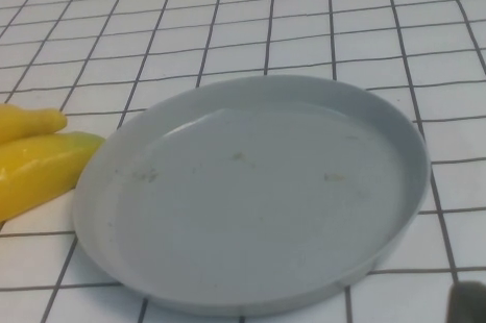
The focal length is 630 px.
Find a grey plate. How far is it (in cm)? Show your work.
Position in the image: (257, 189)
Endpoints: (73, 214), (429, 178)
Apparent size = sqrt((429 - 73)^2 + (214 - 178)^2) = 358 px
True size: about 18.3 cm
Depth = focal length * true size / apparent size = 630 * 18.3 / 358 = 32.2 cm
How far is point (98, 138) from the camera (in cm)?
38.2
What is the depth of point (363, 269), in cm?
27.9
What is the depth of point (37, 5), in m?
0.56
